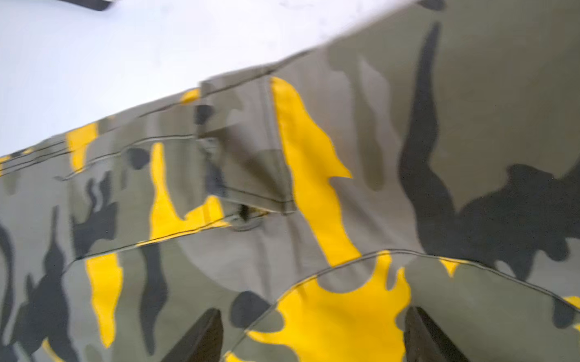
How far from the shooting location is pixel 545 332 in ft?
0.478

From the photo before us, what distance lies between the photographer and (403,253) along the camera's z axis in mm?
170

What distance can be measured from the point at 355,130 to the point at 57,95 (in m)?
0.316

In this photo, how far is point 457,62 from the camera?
13.8cm

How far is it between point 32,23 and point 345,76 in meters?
0.377

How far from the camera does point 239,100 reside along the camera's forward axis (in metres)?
0.198

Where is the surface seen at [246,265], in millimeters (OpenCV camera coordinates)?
(-29, 55, 197)

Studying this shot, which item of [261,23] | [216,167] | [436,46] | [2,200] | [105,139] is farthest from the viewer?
[2,200]

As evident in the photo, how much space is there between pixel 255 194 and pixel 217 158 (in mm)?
34

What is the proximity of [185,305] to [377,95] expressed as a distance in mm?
192

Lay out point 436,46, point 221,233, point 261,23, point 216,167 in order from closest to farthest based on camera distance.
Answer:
point 436,46 < point 216,167 < point 221,233 < point 261,23

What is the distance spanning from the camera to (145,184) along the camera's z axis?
235 mm

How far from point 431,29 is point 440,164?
0.229 feet

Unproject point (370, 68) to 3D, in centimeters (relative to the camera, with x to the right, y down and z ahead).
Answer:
(4.7, -6.1, 15.3)

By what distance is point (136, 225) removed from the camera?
23.8 centimetres

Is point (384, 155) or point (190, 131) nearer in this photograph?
point (384, 155)

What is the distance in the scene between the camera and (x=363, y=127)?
0.163m

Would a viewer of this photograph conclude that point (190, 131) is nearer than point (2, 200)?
Yes

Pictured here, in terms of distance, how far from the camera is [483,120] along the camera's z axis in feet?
0.459

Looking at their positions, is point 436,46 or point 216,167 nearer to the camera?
point 436,46

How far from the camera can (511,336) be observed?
0.497 feet

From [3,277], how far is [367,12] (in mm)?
403

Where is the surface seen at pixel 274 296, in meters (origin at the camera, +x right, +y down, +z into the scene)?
(-0.009, 0.072, 0.187)
